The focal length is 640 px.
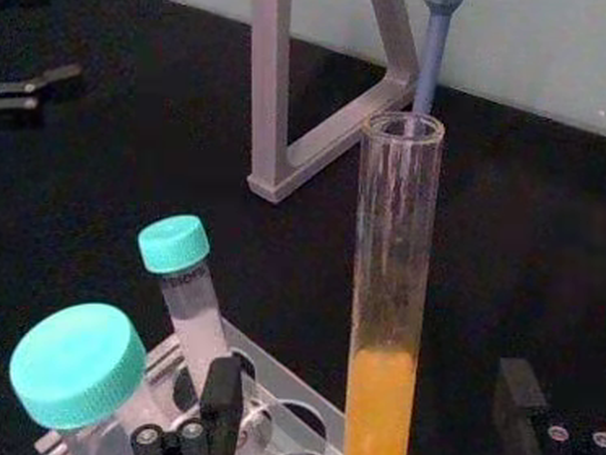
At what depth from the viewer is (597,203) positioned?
0.369m

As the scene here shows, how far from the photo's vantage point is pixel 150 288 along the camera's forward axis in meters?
0.371

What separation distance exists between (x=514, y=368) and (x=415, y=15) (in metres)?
0.367

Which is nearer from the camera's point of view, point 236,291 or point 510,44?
point 236,291

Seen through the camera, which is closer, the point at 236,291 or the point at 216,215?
the point at 236,291

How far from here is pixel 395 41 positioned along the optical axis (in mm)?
447

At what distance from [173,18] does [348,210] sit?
36.1 cm

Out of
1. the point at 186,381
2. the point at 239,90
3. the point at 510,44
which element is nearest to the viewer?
the point at 186,381

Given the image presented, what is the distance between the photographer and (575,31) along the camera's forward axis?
0.389m

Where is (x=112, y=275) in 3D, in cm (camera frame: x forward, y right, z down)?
(38.2, -11.0, 2.7)

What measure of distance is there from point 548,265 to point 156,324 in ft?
0.696

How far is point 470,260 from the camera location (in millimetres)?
352

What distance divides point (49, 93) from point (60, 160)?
157 millimetres

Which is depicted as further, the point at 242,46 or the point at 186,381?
the point at 242,46

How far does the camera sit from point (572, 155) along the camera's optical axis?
1.324 feet

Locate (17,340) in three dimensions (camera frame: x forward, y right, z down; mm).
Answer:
(356, -152, 60)

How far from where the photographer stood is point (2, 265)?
0.403m

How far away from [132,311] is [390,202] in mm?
249

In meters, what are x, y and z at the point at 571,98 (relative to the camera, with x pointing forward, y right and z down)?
(0.420, 0.183, -0.088)

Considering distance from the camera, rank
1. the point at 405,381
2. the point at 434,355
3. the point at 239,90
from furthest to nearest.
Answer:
1. the point at 239,90
2. the point at 434,355
3. the point at 405,381

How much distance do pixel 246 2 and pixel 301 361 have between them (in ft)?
1.342

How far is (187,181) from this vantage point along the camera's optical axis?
441mm

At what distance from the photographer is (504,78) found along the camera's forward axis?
0.448 meters
